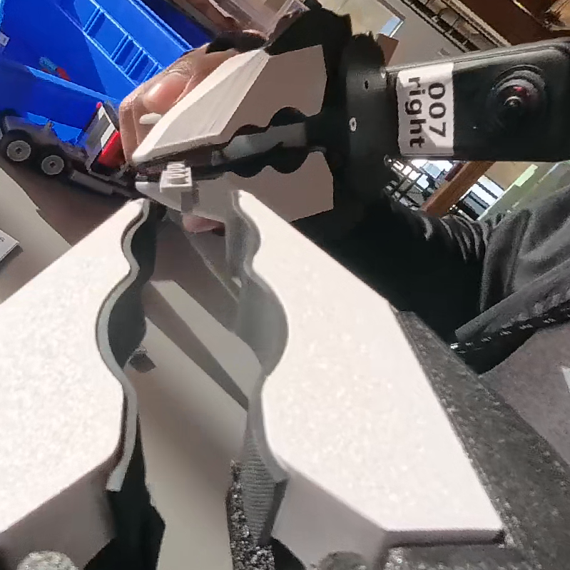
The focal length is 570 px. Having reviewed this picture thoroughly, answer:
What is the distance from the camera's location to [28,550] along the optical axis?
6.1cm

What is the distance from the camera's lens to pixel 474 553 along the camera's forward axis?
0.07m

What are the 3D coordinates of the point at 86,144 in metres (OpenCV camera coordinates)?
(-0.143, -0.099, 0.380)

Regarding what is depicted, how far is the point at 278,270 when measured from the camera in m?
0.11

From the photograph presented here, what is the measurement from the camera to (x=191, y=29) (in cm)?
76.1

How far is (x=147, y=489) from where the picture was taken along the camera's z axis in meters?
0.22

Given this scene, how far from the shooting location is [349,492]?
71 mm

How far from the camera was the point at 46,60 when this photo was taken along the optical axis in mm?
518

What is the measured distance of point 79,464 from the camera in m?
0.07

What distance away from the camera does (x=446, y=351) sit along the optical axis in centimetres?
9.3
